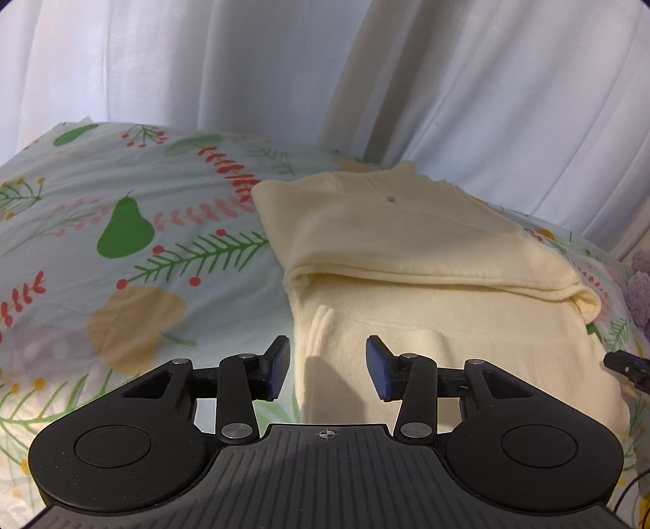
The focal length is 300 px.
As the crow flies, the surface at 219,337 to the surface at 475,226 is 33.0 centimeters.
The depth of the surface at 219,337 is 19.6 centimeters.
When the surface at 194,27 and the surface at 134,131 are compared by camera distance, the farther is the surface at 134,131.
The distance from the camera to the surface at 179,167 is 31.1 centimeters.
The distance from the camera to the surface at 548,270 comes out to 33.8 centimeters.
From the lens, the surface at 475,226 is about 36.0 centimeters away.
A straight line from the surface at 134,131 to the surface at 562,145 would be 72.6 centimeters long.
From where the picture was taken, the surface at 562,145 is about 41.1 centimeters away.
